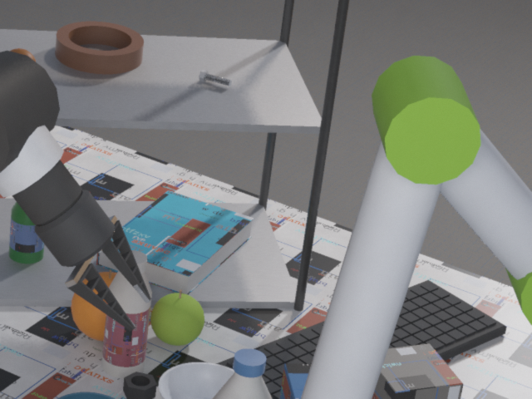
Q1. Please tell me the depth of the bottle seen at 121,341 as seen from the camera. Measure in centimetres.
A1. The depth is 192 cm.

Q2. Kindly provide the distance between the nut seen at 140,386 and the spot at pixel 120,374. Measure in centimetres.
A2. Around 3 cm, point to point.

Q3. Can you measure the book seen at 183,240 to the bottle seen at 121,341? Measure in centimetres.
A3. roughly 27 cm

